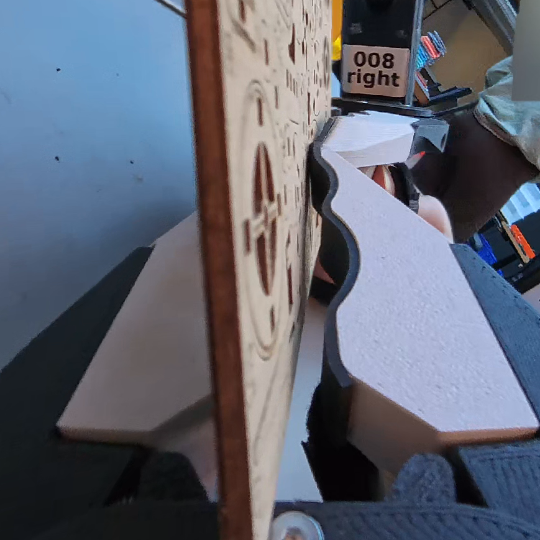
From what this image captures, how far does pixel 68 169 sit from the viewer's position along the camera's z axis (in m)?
0.176

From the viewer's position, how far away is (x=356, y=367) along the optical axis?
0.074 m

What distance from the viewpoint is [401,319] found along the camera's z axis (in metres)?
0.080

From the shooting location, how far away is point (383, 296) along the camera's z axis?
0.084 m

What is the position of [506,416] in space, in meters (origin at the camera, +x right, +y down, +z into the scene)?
(0.032, 0.019, 0.067)

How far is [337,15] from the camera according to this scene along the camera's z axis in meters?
0.501

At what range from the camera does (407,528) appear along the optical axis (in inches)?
2.16

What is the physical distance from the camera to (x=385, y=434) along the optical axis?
0.236 ft

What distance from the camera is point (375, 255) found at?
9.2 cm

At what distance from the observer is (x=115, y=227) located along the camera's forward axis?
0.600ft
